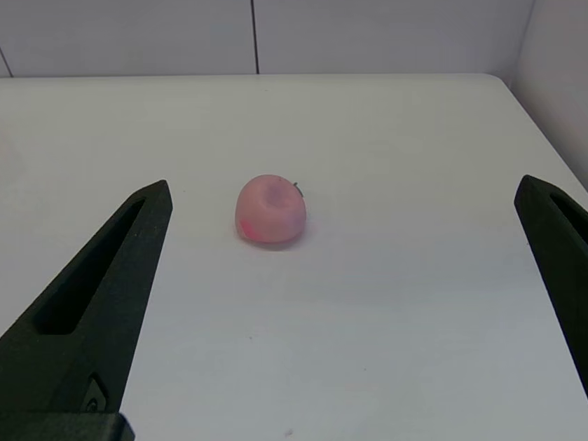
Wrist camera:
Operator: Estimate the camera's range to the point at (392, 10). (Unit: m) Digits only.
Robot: 0.598
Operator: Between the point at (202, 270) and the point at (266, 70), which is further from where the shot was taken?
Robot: point at (266, 70)
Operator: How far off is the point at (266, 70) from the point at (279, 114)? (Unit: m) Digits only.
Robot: 0.131
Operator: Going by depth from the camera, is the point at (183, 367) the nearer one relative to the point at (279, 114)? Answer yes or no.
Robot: yes
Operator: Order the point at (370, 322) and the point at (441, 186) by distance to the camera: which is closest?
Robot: point at (370, 322)
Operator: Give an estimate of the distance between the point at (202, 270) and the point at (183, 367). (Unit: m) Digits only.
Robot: 0.089
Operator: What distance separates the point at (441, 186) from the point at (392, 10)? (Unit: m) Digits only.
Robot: 0.293
